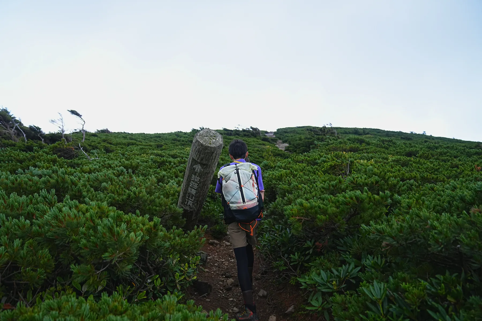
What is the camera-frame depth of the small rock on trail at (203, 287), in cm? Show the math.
Edges: (192, 286), (212, 286)
Actual size across the line of sight ≈ 29.0 cm
Size in the image = 212 − 192 = 20 px
Focal length ≈ 250 px
Distance = focal length × actual size ÷ size in the image = 250 × 29.0 ÷ 20 = 362.5 cm
